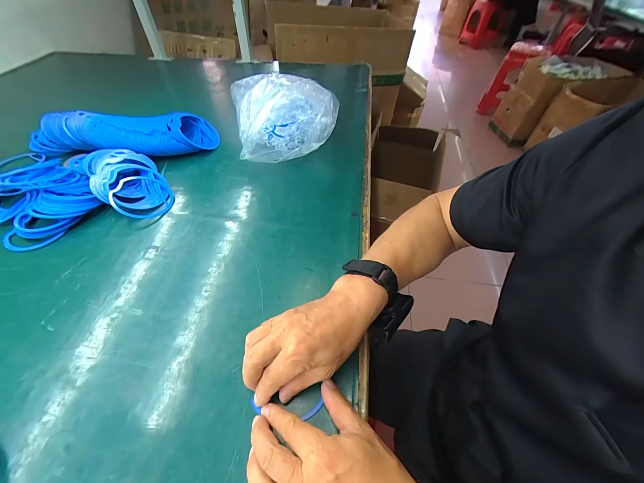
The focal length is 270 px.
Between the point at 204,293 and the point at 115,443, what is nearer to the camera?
the point at 115,443

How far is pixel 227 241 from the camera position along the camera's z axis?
17.15 inches

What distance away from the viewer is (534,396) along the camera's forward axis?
9.49 inches

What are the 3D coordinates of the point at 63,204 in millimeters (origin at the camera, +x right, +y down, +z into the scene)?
(-424, -61, 447)

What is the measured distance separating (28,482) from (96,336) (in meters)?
0.136

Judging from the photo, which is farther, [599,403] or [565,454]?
[565,454]

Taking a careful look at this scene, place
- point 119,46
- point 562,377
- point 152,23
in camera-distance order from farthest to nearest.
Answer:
point 119,46
point 152,23
point 562,377

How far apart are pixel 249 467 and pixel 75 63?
1420 millimetres

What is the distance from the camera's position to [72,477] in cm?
25.3

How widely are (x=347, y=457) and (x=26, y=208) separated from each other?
0.604 m

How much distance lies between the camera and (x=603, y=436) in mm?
188

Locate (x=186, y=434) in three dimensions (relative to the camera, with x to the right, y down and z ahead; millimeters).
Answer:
(-136, 194, 274)

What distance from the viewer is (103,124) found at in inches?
21.76

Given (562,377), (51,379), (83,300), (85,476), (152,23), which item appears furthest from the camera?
(152,23)

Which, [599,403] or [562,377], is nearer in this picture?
[599,403]

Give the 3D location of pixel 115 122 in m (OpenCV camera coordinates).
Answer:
(-0.422, -0.242, 0.555)

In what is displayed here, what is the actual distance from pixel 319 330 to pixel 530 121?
241.9 cm

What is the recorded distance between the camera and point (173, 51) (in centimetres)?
115.6

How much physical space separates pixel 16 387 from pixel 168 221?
26.3 cm

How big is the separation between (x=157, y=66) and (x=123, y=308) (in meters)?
1.032

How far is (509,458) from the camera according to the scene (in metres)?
0.275

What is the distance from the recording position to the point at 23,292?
1.241ft

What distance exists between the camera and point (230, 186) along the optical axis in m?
0.522
